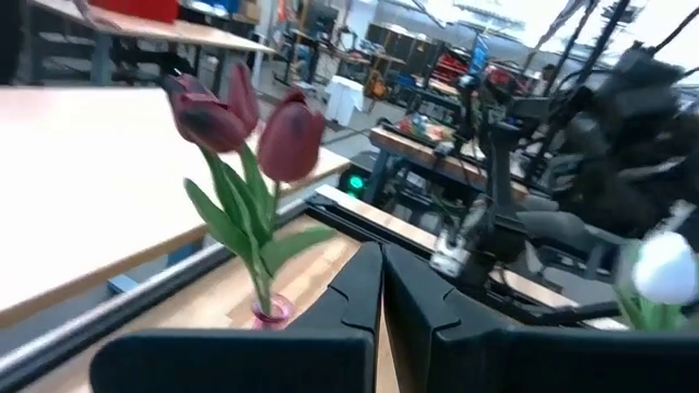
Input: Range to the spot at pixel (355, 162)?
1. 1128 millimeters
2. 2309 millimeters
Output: 2. 2309 millimeters
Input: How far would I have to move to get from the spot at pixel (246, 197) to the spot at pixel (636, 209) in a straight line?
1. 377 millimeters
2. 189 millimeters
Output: 1. 377 millimeters
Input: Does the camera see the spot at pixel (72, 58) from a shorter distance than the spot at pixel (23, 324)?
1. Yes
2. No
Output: 2. No
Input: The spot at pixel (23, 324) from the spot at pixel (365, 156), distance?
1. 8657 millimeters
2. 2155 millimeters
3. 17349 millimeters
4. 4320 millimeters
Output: 2. 2155 millimeters
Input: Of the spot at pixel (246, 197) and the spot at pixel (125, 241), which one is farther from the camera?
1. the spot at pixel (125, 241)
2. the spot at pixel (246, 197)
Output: 1. the spot at pixel (125, 241)
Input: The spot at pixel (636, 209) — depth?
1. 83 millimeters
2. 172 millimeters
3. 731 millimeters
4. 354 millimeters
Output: 4. 354 millimeters
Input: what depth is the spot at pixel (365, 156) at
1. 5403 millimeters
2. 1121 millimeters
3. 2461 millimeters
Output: 3. 2461 millimeters
